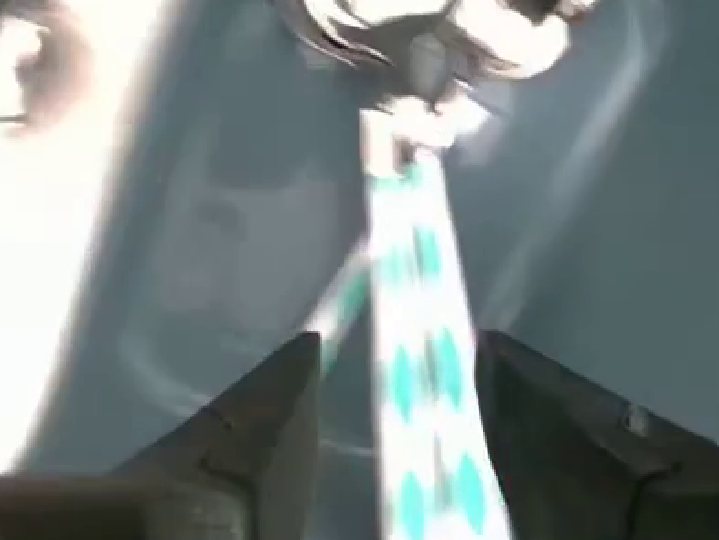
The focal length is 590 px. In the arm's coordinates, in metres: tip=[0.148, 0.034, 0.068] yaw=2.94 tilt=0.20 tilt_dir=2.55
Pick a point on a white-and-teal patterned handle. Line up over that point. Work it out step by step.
White-and-teal patterned handle: pixel (414, 286)
Going straight down, the gripper lands at: (326, 206)
Gap right in the image ≈ 0.017 m
Gap up in the image ≈ -0.010 m
Image right, in the arm's axes = (cos(yaw), sin(yaw)) = (cos(2.94), sin(2.94)) = (-0.980, 0.200)
Image up, in the arm's axes = (-sin(yaw), cos(yaw)) = (-0.200, -0.980)
Move = gap right * image right + gap up * image up = 0.017 * (-0.980, 0.200) + (-0.010) * (-0.200, -0.980) = (-0.015, 0.013) m
Target = tip + move = (0.148, 0.034) + (-0.015, 0.013) = (0.133, 0.047) m
Distance to move = sqrt((-0.015)^2 + 0.013^2) = 0.01985 m
Lined up before the move (within 0.02 m)? 0.01985 < 0.02, so yes
